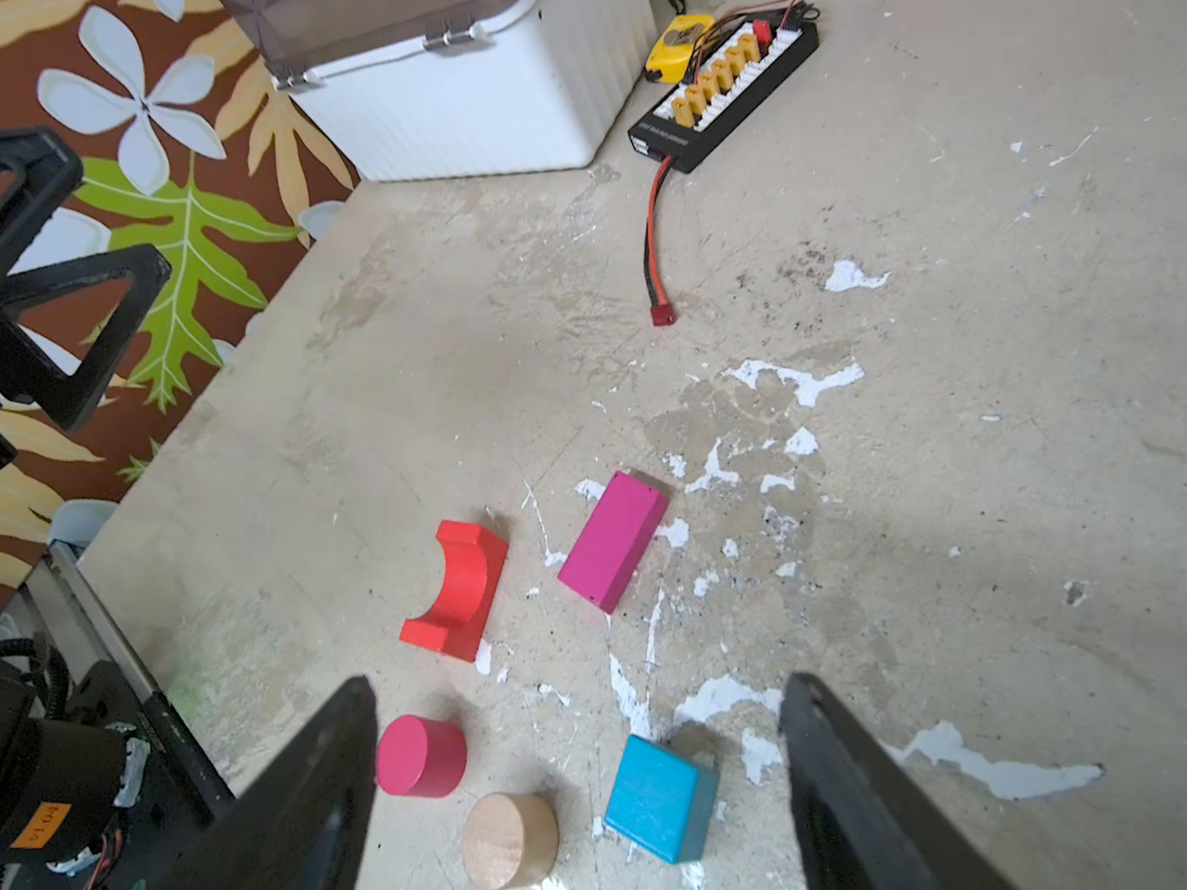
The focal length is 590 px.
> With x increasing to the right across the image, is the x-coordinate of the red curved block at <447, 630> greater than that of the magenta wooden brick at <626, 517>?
no
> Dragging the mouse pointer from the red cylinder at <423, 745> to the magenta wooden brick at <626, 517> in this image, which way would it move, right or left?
right
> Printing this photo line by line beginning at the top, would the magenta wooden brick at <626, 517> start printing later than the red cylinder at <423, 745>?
no
